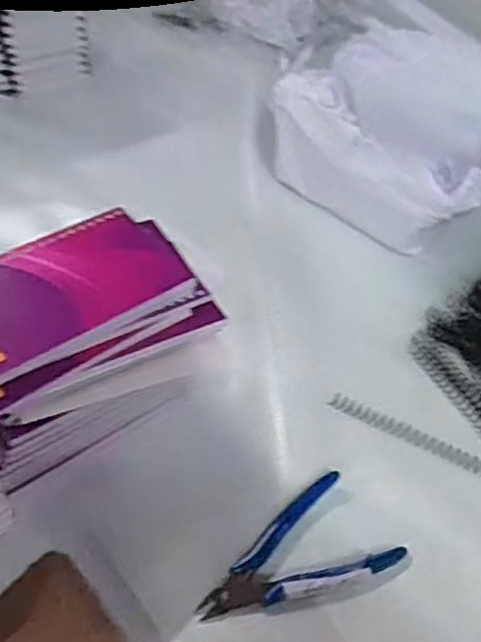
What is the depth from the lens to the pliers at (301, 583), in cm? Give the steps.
Edge pixels: (196, 610), (339, 478)
True span parallel to the image plane ≈ 11.8 cm
Apparent span = √((339 - 196)² + (610 - 478)²) = 195 px
Focal length ≈ 690 px
Depth = focal length × true span / apparent span = 690 × 11.8 / 195 = 41.8 cm
